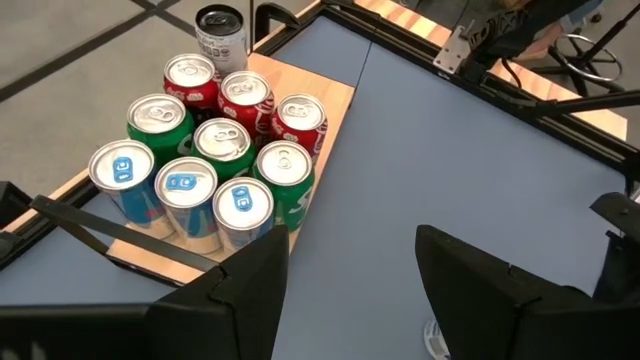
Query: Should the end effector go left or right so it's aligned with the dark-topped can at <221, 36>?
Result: For the dark-topped can at <221, 36>, it's left.
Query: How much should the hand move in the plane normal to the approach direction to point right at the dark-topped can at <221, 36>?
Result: Move the gripper 12.5 cm left and 8.6 cm up.
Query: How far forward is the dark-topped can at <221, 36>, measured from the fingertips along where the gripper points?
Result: Approx. 29.8 cm.
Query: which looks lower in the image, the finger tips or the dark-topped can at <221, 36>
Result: In the image, the finger tips appear lower than the dark-topped can at <221, 36>.
